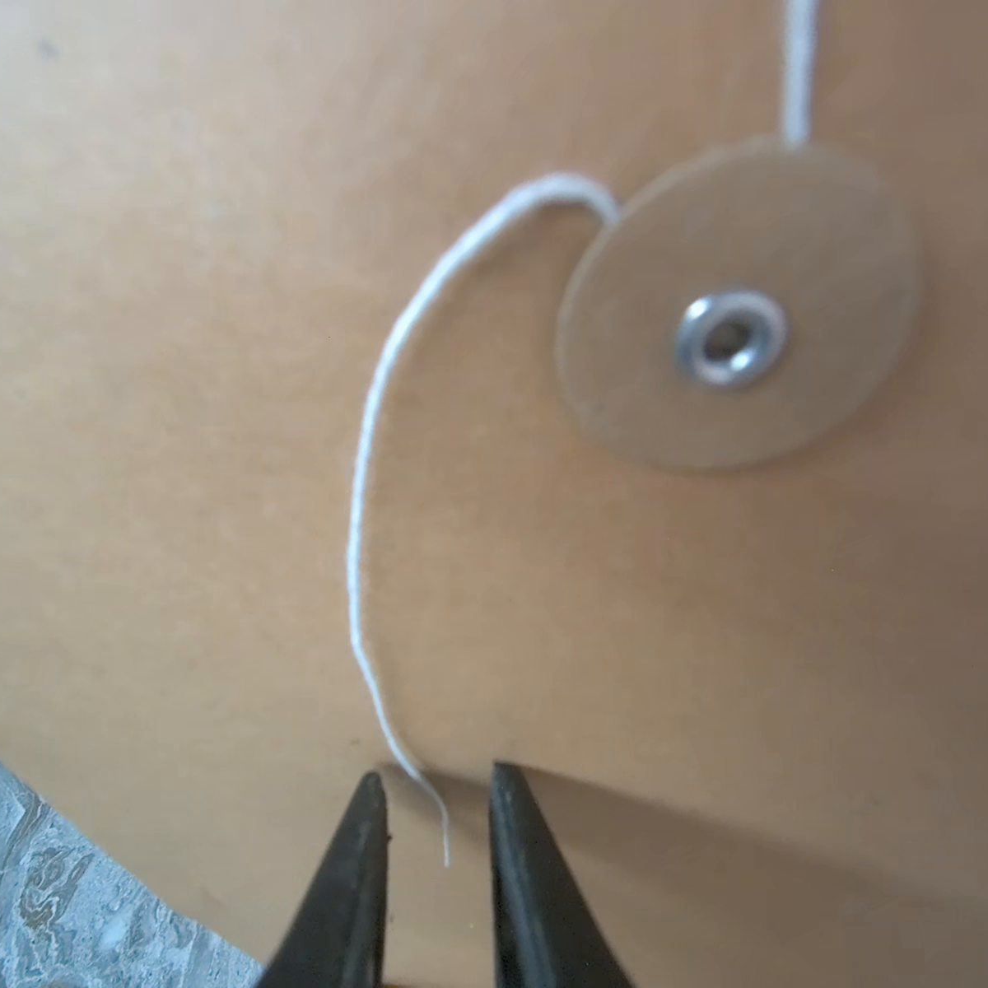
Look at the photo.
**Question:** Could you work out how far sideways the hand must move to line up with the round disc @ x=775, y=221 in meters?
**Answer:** It's 0.028 metres right.

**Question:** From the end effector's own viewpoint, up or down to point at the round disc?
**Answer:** Up, in its own frame.

